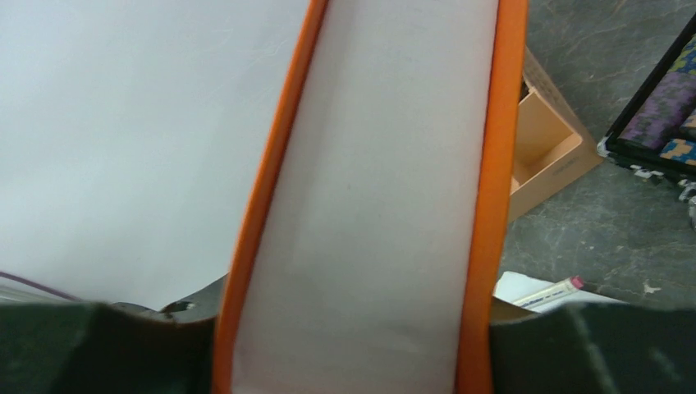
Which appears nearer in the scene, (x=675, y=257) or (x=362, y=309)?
(x=362, y=309)

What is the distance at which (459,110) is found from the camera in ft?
0.276

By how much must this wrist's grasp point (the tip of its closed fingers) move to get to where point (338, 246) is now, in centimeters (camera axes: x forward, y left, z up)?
(-7.4, 0.0, 0.6)

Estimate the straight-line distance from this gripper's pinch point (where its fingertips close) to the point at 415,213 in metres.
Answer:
0.075

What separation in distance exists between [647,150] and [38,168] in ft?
3.168

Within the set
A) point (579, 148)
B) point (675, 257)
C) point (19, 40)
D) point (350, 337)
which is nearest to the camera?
point (350, 337)

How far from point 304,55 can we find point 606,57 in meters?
0.506

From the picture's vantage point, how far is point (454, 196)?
3.10 inches

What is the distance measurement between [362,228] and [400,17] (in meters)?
0.056

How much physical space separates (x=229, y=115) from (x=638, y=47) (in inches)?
26.10

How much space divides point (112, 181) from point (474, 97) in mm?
828

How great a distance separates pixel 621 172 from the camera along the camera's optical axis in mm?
364

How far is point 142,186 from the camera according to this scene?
2.444 ft

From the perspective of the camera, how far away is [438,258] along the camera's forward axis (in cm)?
7.5

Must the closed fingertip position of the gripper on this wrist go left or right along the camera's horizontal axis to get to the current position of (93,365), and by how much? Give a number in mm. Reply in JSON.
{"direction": "left", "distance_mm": 21}

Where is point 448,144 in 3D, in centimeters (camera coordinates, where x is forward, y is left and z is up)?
(8.2, -2.4, 1.3)

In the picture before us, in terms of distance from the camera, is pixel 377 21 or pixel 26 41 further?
pixel 26 41

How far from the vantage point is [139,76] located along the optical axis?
0.676m

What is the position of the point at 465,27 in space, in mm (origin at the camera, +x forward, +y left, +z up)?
(90, -30, 44)

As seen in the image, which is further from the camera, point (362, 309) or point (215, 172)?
point (215, 172)

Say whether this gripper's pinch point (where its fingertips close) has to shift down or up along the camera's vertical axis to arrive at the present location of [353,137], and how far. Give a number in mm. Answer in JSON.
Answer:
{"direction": "up", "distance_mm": 31}

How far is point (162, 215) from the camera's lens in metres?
0.772

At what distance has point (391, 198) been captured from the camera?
0.258 ft

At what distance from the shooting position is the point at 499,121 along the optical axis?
0.083 meters

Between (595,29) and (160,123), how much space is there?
0.752m

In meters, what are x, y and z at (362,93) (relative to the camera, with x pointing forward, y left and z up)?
(0.086, -0.004, 0.025)

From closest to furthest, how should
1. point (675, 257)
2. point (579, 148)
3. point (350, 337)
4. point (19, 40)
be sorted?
point (350, 337), point (675, 257), point (579, 148), point (19, 40)
